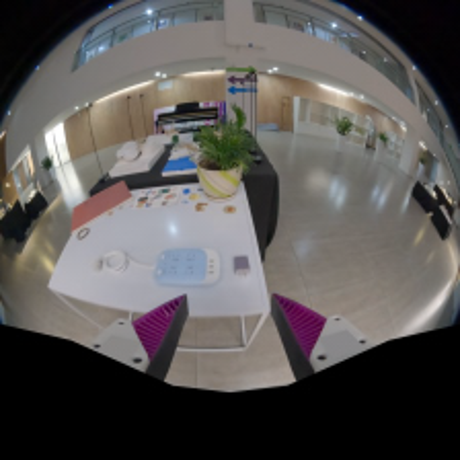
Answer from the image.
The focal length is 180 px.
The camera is 422 mm above the tabletop.
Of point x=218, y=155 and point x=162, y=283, point x=162, y=283 is lower.
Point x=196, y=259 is 33 mm above the tabletop.
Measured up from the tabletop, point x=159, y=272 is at 31 mm.
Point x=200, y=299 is 0 mm above the tabletop.
